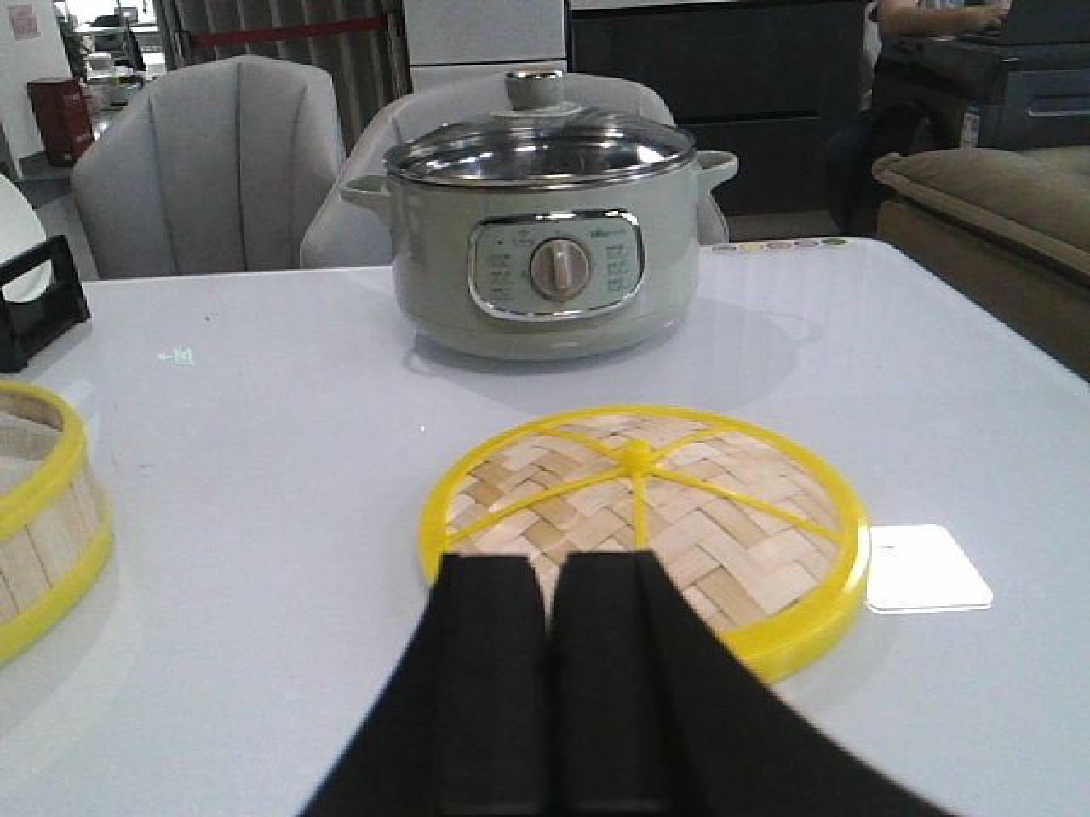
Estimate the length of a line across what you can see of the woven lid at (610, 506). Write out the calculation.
Physical size ≈ 21.4 cm
Edges: (461, 461), (863, 583)
Apparent size = √((863 - 461)² + (583 - 461)²) = 420 px
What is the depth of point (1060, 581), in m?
0.386
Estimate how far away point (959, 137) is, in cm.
173.7
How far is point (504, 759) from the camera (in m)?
0.078
